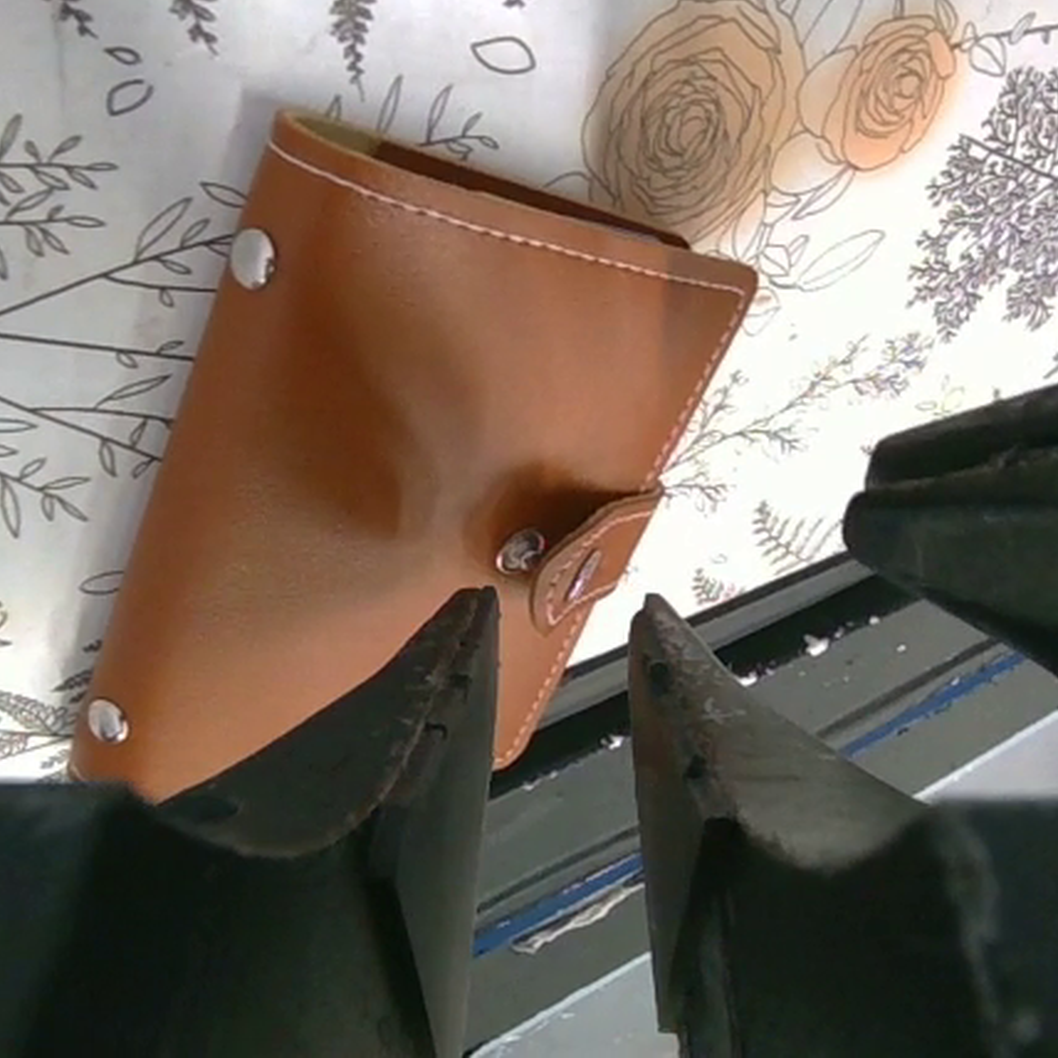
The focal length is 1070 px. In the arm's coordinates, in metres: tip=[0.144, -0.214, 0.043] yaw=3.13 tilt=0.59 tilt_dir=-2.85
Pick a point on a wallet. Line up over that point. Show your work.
Wallet: pixel (470, 334)
Going straight down, the gripper lands at: (499, 540)
Error right in the image: about -0.002 m
Error up in the image: about 0.038 m
Image right, in the arm's axes = (cos(yaw), sin(yaw)) = (cos(3.13), sin(3.13)) = (-1.000, 0.012)
Image up, in the arm's axes = (-sin(yaw), cos(yaw)) = (-0.012, -1.000)
Move = error right * image right + error up * image up = -0.002 * (-1.000, 0.012) + 0.038 * (-0.012, -1.000) = (0.002, -0.038) m
Target = tip + move = (0.144, -0.214) + (0.002, -0.038) = (0.146, -0.252) m
Distance to move = sqrt(0.002^2 + (-0.038)^2) = 0.038 m
Lined up before the move (within 0.02 m)? 0.038 >= 0.02, so no
